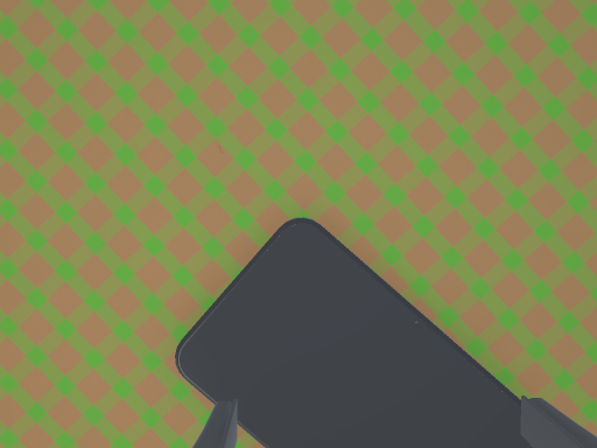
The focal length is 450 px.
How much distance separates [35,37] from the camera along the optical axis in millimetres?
155

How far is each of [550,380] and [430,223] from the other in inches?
2.77

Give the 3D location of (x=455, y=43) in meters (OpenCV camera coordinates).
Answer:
(0.053, -0.061, 0.152)

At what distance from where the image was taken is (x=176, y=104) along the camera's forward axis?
0.155m

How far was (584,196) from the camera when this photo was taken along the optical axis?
154mm

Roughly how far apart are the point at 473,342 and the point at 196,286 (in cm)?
10.0

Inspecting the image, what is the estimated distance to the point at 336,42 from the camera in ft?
0.501

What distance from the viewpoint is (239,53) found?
15.4 centimetres

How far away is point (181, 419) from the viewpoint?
16.2 cm

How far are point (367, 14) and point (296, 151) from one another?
5.2cm

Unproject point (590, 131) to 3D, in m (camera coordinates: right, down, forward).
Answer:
(0.099, -0.032, 0.153)

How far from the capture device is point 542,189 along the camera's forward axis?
154 mm

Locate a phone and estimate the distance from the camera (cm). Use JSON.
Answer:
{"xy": [339, 357], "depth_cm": 15.1}

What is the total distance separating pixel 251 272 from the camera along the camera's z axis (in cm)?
15.0

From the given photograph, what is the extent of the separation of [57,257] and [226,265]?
0.060 meters
